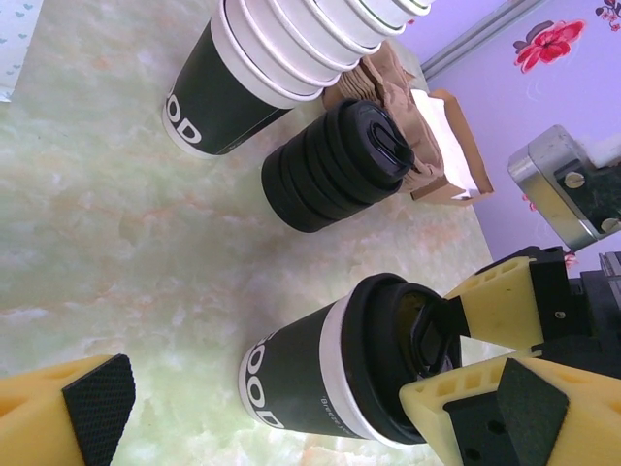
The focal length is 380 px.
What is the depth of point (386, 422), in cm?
17.4
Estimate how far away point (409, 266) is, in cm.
48.7
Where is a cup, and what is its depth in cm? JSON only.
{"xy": [313, 378], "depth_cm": 20.3}
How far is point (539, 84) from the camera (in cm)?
73.6
